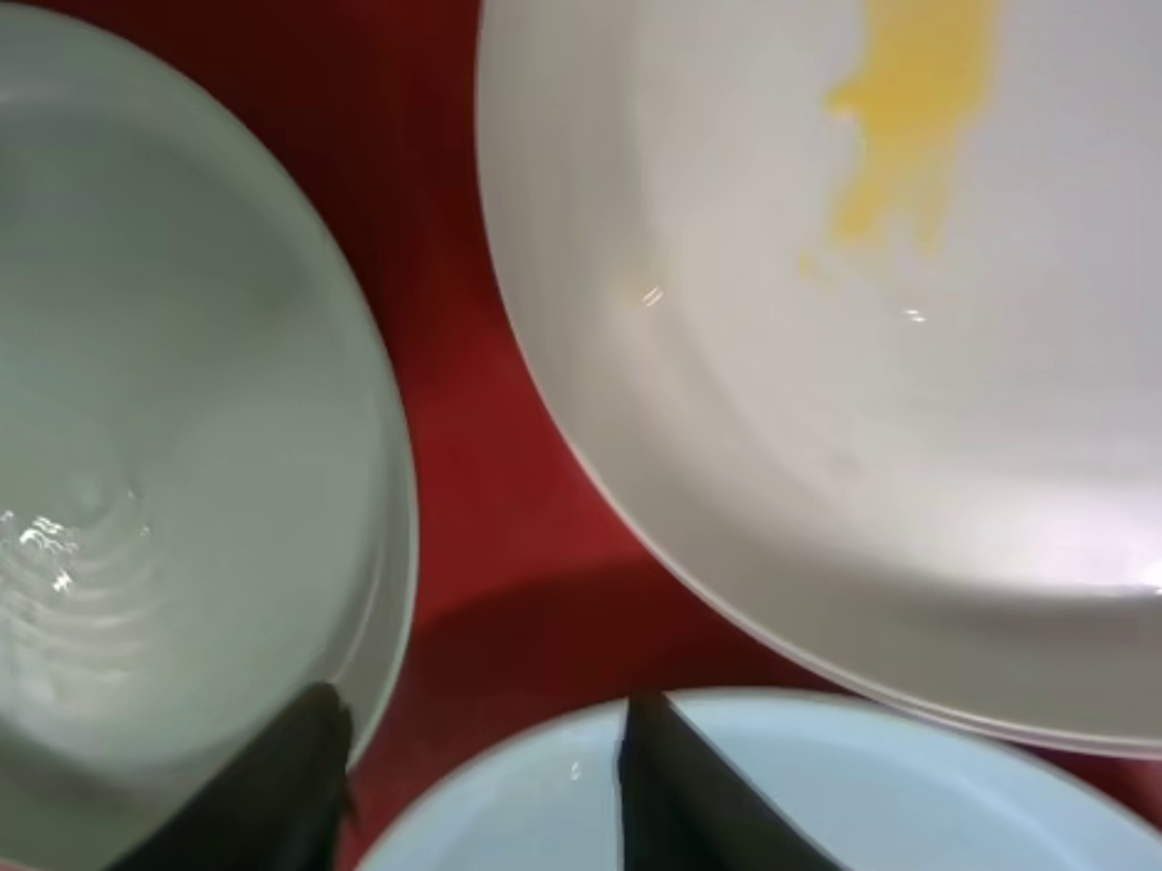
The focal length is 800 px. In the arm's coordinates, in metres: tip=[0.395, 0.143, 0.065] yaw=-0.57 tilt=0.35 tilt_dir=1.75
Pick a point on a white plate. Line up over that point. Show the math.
White plate: at (918, 800)
Spot straight below the gripper: (561, 548)
Gap right in the image ~ 0.068 m
Gap up in the image ~ -0.042 m
Image right, in the arm's axes = (cos(yaw), sin(yaw)) = (cos(-0.57), sin(-0.57)) = (0.842, -0.540)
Image up, in the arm's axes = (-sin(yaw), cos(yaw)) = (0.540, 0.842)
Move = gap right * image right + gap up * image up = 0.068 * (0.842, -0.540) + (-0.042) * (0.540, 0.842) = (0.035, -0.072) m
New position = tip + move = (0.395, 0.143) + (0.035, -0.072) = (0.430, 0.071) m
Length of the move = sqrt(0.035**2 + (-0.072)**2) = 0.080 m
Lined up already (within 0.02 m)? 0.080 >= 0.02, so no
